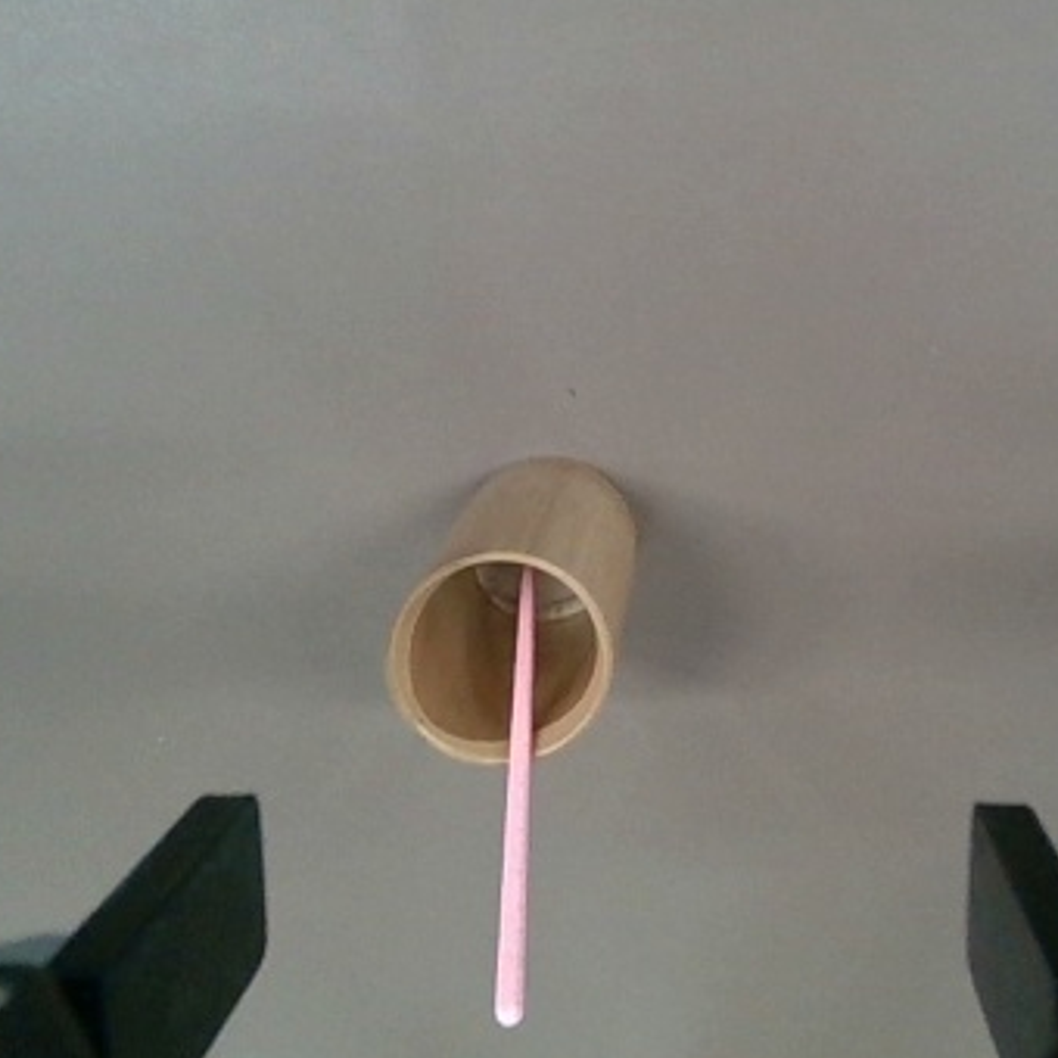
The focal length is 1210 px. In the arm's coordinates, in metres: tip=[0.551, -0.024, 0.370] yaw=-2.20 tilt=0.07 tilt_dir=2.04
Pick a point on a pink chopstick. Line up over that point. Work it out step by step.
Pink chopstick: pixel (508, 981)
Where the gripper would land: (701, 380)
Gap right in the image: about -0.058 m
Gap up in the image: about -0.158 m
Image right, in the arm's axes = (cos(yaw), sin(yaw)) = (cos(-2.20), sin(-2.20)) = (-0.589, -0.808)
Image up, in the arm's axes = (-sin(yaw), cos(yaw)) = (0.808, -0.589)
Move = gap right * image right + gap up * image up = -0.058 * (-0.589, -0.808) + (-0.158) * (0.808, -0.589) = (-0.094, 0.140) m
Target = tip + move = (0.551, -0.024) + (-0.094, 0.140) = (0.457, 0.116) m
Length of the move = sqrt((-0.094)^2 + 0.140^2) = 0.169 m
Already lined up (within 0.02 m)? 0.169 >= 0.02, so no
